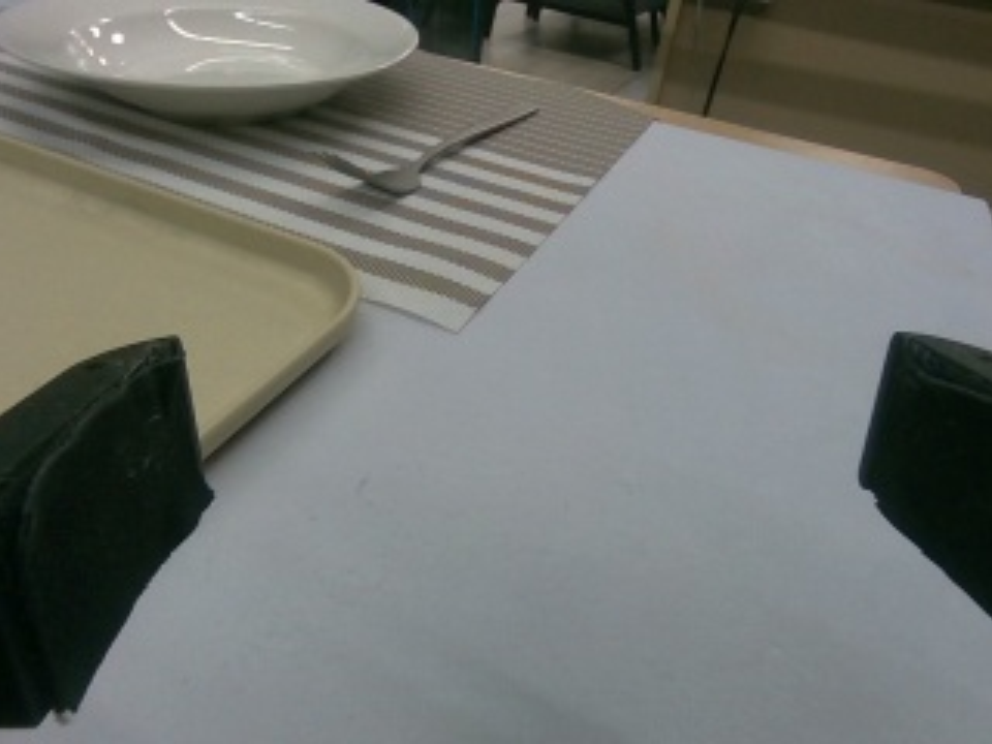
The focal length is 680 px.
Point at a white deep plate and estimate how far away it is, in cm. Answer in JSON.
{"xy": [240, 60], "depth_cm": 40.6}
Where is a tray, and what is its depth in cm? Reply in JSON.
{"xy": [17, 261], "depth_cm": 22.9}
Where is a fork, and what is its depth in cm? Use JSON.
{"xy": [398, 178], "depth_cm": 30.8}
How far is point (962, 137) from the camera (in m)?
1.253
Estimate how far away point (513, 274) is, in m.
0.258
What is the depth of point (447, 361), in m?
0.215
